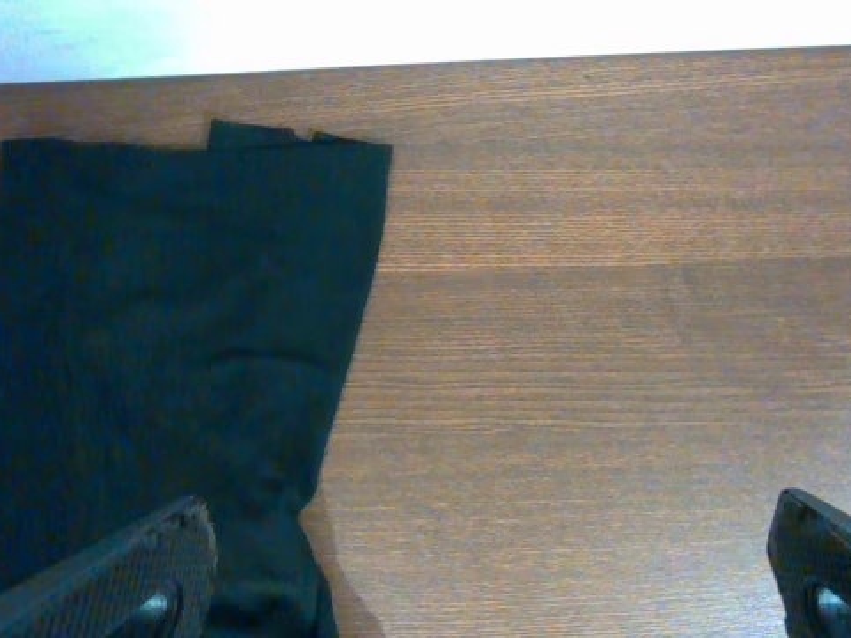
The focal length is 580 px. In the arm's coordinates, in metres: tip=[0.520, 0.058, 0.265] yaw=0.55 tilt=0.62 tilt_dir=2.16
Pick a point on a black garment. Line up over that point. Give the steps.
Black garment: at (185, 257)
Spot straight below the gripper: (504, 442)
Error right in the image ≈ -0.210 m
Error up in the image ≈ 0.116 m
Image right, in the arm's axes = (cos(yaw), sin(yaw)) = (cos(0.55), sin(0.55)) = (0.853, 0.523)
Image up, in the arm's axes = (-sin(yaw), cos(yaw)) = (-0.523, 0.853)
Move = error right × image right + error up × image up = -0.210 × (0.853, 0.523) + 0.116 × (-0.523, 0.853) = (-0.240, -0.011) m
Target = tip + move = (0.520, 0.058) + (-0.240, -0.011) = (0.280, 0.047) m
Distance to move = √((-0.240)² + (-0.011)²) = 0.240 m
Lined up before the move (within 0.02 m)? 0.240 ≥ 0.02, so no
